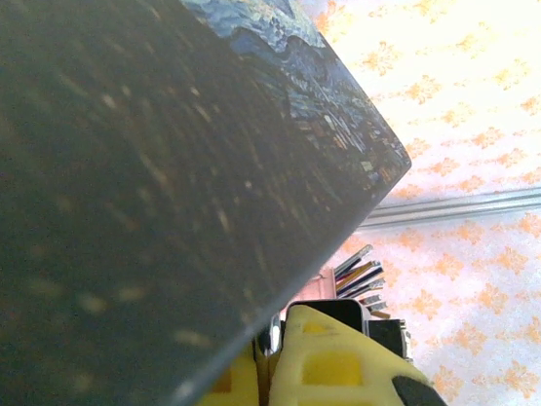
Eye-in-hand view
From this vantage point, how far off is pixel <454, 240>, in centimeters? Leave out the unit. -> 82.0
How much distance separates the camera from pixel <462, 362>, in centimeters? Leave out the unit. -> 70.6
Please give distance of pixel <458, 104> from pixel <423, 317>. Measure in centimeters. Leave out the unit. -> 41.3
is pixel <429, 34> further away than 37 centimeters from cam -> Yes.
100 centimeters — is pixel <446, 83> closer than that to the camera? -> Yes.
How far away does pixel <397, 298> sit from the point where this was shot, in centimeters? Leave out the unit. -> 78.8
